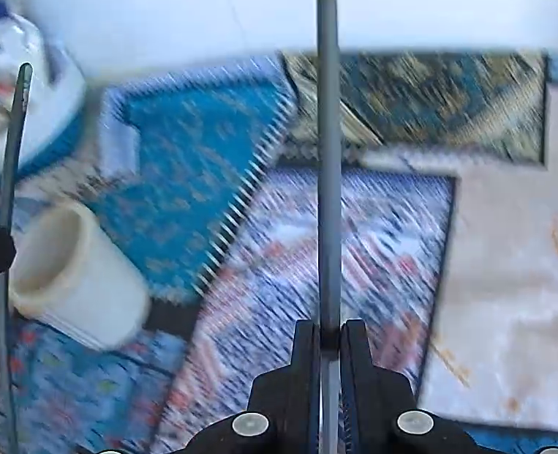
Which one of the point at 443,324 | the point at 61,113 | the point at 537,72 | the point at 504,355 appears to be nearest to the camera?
the point at 504,355

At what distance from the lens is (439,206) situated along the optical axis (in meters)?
0.341

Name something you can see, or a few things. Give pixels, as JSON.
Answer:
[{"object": "grey chopstick", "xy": [327, 151]}]

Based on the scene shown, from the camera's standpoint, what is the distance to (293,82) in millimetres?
435

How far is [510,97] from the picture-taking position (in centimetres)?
34.8

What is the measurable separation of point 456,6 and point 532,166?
0.149 m

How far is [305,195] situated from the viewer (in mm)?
389

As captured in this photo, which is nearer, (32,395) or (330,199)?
(330,199)

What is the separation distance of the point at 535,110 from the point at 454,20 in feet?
0.354

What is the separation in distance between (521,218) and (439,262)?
76 mm

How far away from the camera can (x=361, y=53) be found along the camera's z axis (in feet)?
1.269

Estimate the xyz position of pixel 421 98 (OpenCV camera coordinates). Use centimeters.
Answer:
(13.0, -11.9, 39.1)

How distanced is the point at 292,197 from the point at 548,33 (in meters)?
0.264

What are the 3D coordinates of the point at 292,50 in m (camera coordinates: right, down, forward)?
(0.011, -0.172, 0.419)

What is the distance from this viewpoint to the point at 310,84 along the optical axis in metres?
0.432

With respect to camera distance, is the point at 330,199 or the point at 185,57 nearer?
the point at 330,199

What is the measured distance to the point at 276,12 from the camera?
393 millimetres

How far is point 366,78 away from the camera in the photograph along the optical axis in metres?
0.399
